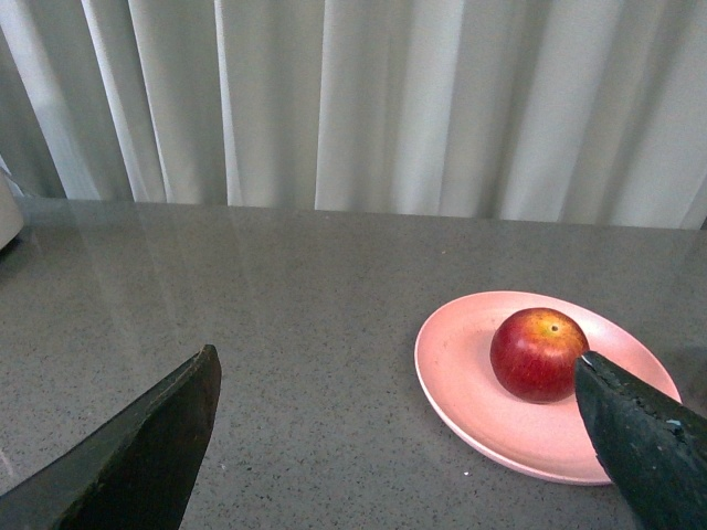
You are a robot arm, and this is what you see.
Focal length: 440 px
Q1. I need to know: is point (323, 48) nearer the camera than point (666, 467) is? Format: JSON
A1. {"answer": false}

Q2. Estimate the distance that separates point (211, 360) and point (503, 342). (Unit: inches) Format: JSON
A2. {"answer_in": 12.9}

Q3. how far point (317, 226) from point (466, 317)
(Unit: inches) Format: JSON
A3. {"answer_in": 12.1}

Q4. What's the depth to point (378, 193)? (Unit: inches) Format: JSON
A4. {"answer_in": 29.2}

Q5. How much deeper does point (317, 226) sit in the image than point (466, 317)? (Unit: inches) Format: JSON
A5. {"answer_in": 8.7}

